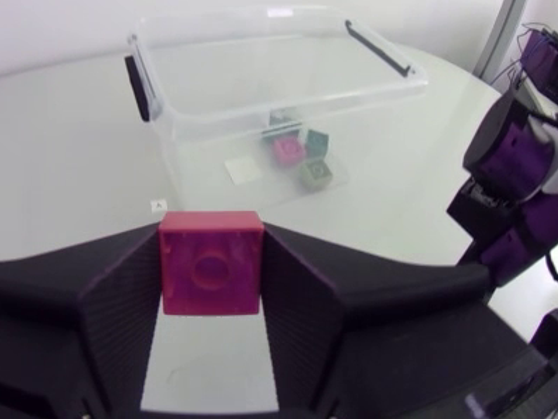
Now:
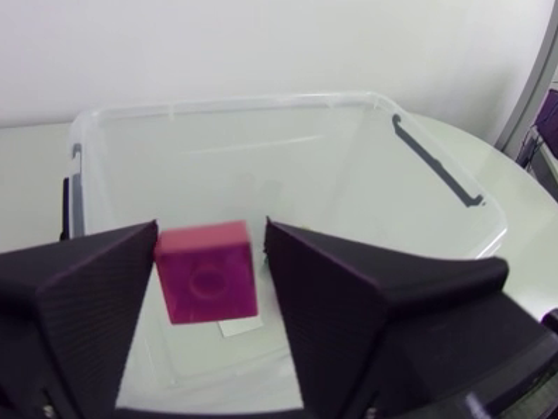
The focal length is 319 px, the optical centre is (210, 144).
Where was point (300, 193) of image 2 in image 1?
[284, 83]
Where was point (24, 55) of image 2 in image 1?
[60, 7]
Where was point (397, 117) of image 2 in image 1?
[348, 22]
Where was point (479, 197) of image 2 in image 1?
[410, 67]
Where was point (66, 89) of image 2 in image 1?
[96, 31]
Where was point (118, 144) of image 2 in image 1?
[157, 41]
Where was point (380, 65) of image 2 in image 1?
out of view
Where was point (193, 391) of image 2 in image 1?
hidden
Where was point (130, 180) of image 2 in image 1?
[164, 67]
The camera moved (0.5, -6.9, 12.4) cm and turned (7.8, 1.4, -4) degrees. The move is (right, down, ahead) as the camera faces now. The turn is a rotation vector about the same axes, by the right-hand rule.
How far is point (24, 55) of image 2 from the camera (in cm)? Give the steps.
In image 1: (60, 7)
Lens distortion: too large to triangulate
Depth by eye ≈ 40.7 cm
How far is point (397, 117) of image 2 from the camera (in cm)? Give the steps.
In image 1: (348, 22)
Lens distortion: too large to triangulate
Depth by eye ≈ 26.5 cm
